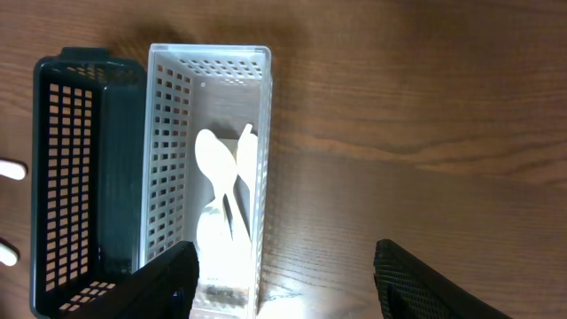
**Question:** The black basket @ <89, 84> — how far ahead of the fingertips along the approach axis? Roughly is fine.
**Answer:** 29 cm

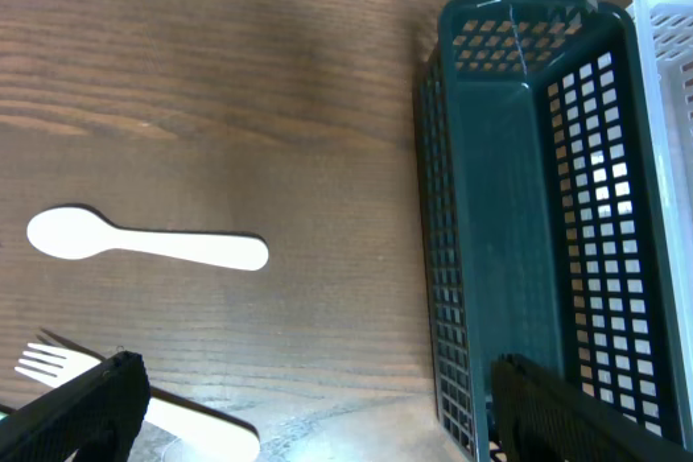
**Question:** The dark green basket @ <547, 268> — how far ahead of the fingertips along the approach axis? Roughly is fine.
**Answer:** 21 cm

